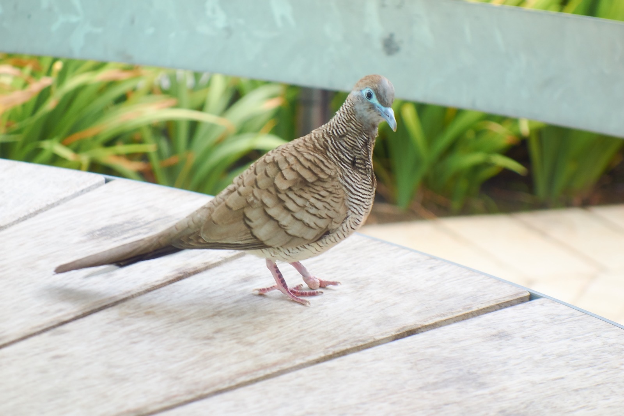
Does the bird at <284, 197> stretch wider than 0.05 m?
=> Yes.
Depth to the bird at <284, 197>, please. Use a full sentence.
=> The z-distance from the camera to the bird at <284, 197> is 0.581 m.
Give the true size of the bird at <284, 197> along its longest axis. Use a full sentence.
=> The true length of the bird at <284, 197>, not its pixel size, is 0.195 m.
